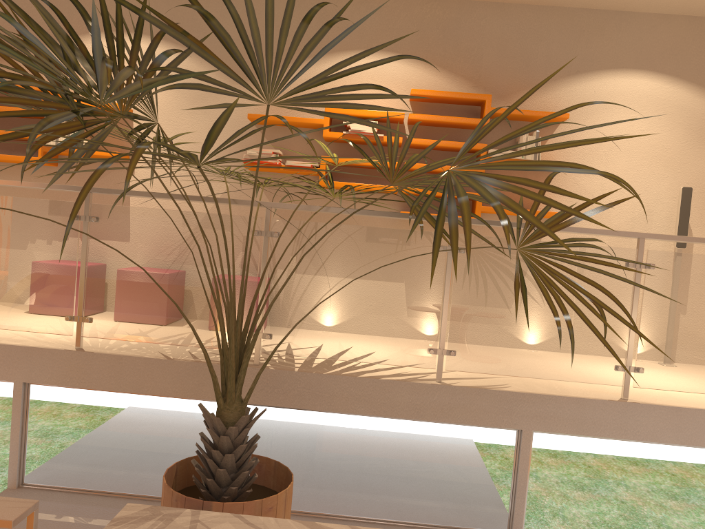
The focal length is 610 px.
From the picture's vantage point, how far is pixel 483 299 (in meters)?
3.27

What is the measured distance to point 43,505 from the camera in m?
3.22

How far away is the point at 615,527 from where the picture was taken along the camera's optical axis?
10.8 ft

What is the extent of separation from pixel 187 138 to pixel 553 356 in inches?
123

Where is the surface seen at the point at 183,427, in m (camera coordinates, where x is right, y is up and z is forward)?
(-0.93, -0.90, 3.37)

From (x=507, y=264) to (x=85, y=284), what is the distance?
230 cm

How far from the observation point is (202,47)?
2.12 meters

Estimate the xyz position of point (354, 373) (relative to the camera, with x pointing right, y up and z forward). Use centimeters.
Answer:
(1, -60, 336)

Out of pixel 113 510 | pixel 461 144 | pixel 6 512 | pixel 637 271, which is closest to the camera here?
pixel 6 512

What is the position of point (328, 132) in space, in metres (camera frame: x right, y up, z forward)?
(-0.18, 0.97, 4.47)

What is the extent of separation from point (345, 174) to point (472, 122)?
40.1 inches

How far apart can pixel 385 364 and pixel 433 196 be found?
1.63 m

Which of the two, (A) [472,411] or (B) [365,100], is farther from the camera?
(B) [365,100]

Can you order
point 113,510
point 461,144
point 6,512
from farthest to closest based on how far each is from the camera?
1. point 461,144
2. point 113,510
3. point 6,512

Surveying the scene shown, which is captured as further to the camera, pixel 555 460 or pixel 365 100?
pixel 365 100

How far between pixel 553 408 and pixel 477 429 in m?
0.42

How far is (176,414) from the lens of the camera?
3.37 metres

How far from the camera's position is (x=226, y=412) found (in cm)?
263

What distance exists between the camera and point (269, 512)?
101 inches

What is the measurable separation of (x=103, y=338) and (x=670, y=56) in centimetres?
440

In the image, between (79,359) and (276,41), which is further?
(276,41)

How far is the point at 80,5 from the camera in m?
2.17

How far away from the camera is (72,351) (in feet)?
11.0
